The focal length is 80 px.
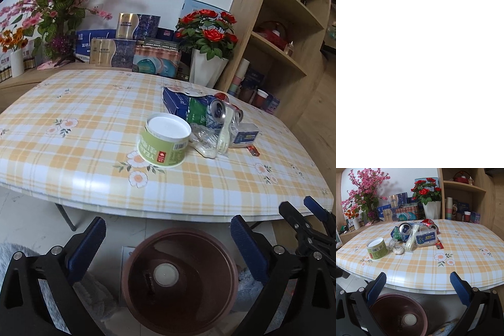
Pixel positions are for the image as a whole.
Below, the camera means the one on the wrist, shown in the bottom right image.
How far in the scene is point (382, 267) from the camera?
0.223 metres

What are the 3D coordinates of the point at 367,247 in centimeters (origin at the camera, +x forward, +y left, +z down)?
(23.2, 18.3, -1.4)

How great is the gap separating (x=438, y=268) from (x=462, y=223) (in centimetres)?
50.5

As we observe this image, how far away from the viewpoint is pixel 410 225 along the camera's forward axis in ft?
0.967

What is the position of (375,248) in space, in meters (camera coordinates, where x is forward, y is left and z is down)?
(0.234, 0.147, -0.012)

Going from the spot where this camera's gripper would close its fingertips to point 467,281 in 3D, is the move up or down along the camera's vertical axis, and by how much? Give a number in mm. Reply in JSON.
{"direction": "down", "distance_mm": 39}

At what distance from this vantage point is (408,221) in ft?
2.136

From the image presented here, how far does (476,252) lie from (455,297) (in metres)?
0.488

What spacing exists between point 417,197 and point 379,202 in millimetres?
749

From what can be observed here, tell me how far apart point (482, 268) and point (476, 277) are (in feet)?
0.140

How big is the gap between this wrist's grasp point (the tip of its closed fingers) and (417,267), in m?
0.087

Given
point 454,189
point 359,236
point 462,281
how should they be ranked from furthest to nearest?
point 454,189 → point 359,236 → point 462,281

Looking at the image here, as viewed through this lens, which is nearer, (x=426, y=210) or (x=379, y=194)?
(x=426, y=210)

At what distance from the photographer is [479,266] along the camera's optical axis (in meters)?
0.190

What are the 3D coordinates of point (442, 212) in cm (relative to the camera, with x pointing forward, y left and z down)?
(61.1, -19.6, -34.5)

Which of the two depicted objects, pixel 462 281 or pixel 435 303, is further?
pixel 435 303

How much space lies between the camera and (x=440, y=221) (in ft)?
1.891

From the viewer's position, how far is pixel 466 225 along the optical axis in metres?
0.510

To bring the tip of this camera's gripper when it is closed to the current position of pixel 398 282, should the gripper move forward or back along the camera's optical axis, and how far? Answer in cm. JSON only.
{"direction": "forward", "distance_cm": 6.1}

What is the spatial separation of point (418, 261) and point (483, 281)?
0.203 m

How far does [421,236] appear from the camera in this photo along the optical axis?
26.9 centimetres

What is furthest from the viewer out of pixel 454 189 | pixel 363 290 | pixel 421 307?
pixel 454 189

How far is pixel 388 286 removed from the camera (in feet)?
0.636

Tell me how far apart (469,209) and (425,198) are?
627 millimetres

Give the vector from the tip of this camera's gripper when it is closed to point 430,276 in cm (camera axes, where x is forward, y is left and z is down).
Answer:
(6.0, -2.8, 2.6)

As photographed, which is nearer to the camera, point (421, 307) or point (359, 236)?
point (421, 307)

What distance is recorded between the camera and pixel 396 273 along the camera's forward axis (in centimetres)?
20.5
